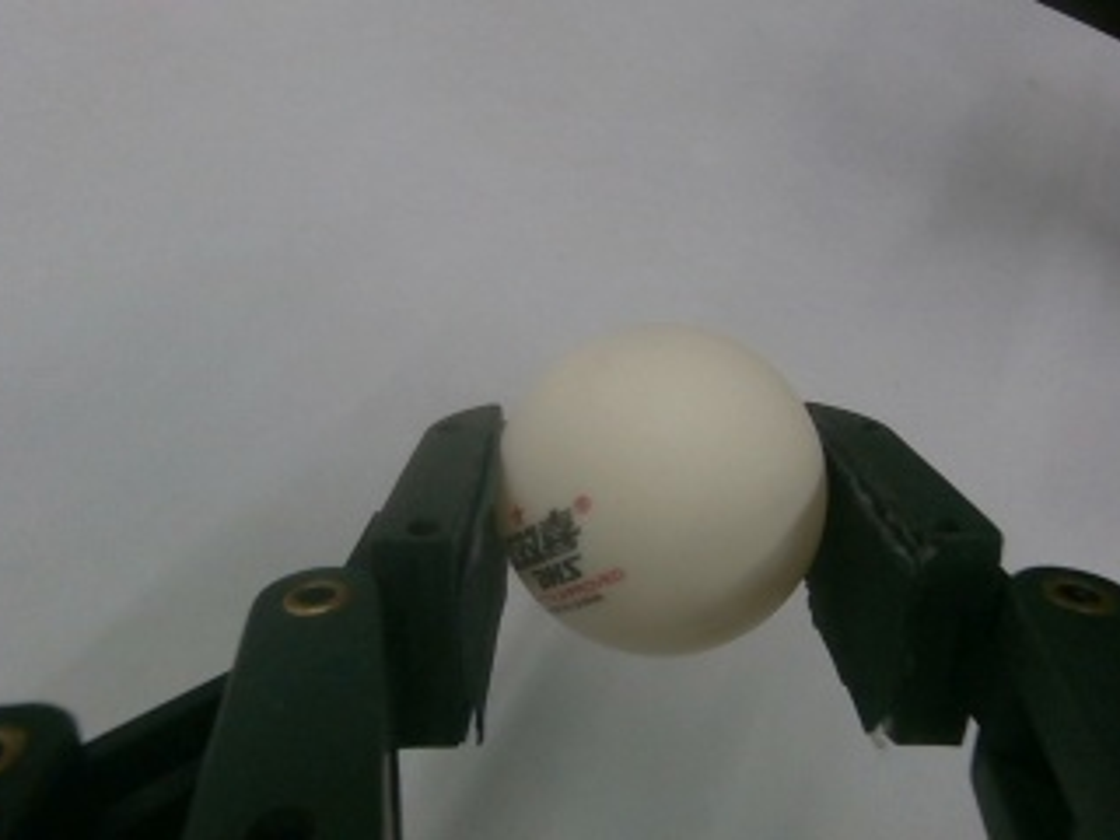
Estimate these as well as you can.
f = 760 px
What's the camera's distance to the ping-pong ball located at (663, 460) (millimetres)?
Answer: 71 mm
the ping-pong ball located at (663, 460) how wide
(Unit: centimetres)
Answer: 3.3 cm
